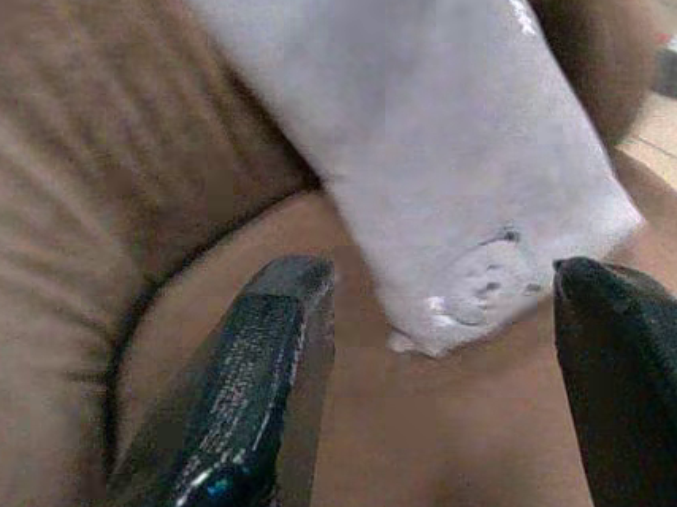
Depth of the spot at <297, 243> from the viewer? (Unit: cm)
69.0cm

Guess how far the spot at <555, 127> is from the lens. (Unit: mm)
515mm

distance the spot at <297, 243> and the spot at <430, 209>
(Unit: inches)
8.1in

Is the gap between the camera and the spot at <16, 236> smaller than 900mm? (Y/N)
Y

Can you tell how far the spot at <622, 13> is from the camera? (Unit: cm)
61.4cm

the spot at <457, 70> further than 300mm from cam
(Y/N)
Y

